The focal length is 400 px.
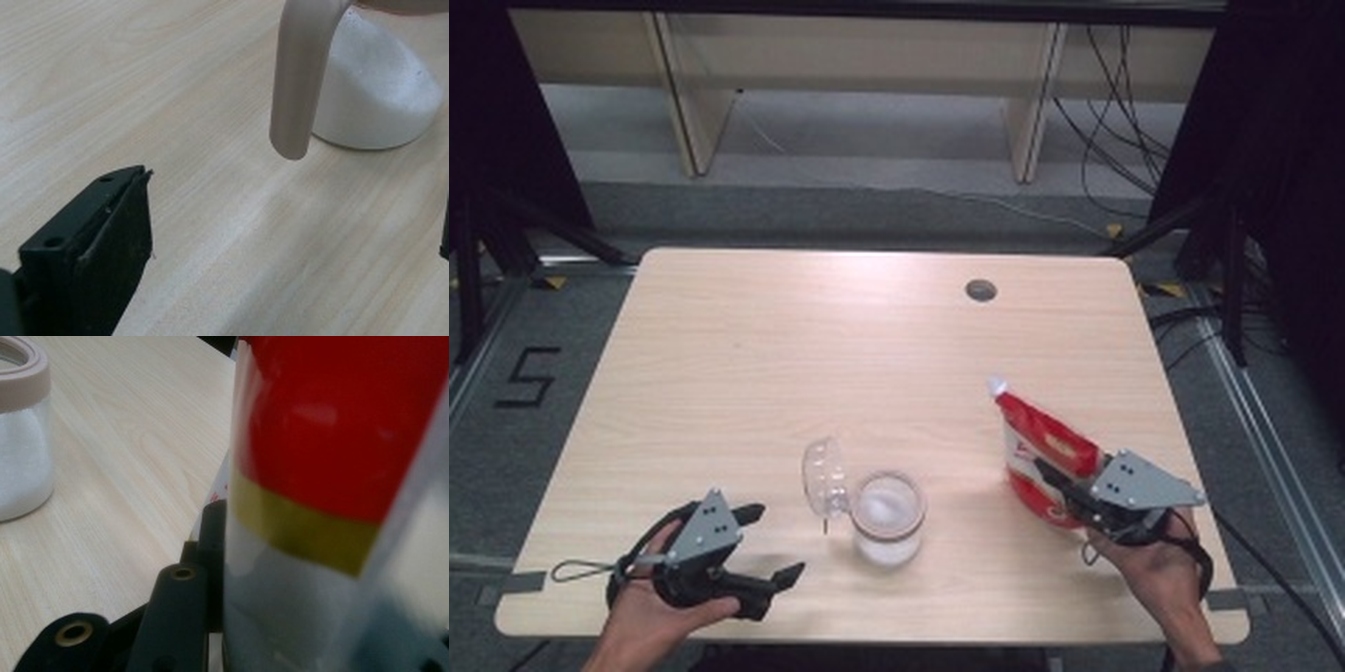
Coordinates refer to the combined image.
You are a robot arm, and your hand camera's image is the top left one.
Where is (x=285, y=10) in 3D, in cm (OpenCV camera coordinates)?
(1.9, -4.9, 11.9)

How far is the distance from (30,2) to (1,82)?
0.08m

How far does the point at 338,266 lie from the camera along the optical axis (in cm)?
15.5

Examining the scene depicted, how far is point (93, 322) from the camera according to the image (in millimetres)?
73

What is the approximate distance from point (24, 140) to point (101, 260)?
154 millimetres

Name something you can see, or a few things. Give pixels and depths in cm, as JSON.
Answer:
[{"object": "jar", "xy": [376, 84], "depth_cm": 15.7}]

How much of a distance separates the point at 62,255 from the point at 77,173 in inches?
5.23

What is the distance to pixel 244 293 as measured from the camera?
0.501 feet

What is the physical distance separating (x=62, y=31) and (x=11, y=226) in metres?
0.14

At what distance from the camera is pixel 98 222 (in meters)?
0.08

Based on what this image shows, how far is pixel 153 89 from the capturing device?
223 millimetres

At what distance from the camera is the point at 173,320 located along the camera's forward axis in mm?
149

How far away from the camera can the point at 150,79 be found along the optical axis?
229 millimetres

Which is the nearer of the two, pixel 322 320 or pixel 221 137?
pixel 322 320

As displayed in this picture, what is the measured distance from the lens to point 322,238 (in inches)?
6.42

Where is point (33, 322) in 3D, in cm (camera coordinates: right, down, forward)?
(-3.1, 2.5, 6.9)

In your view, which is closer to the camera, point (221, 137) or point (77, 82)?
point (221, 137)

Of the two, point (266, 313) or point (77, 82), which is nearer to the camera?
point (266, 313)
